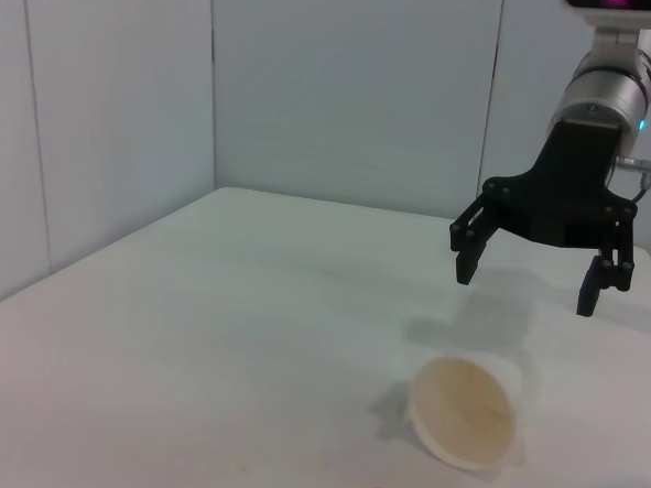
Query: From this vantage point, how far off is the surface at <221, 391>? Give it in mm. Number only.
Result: 488
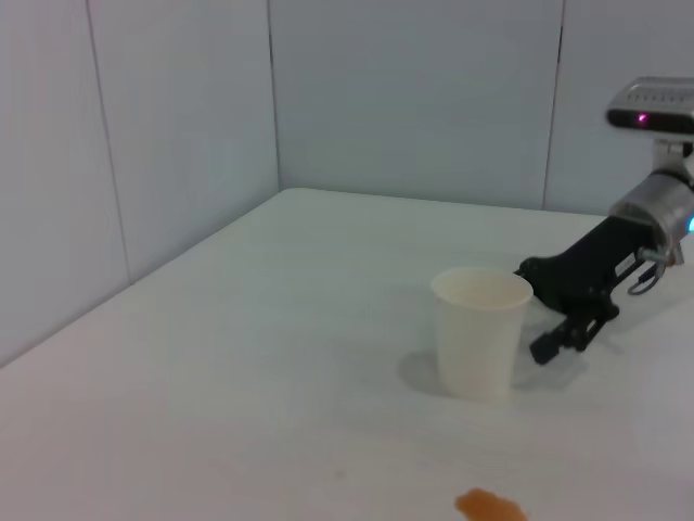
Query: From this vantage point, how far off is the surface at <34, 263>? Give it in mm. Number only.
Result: 540
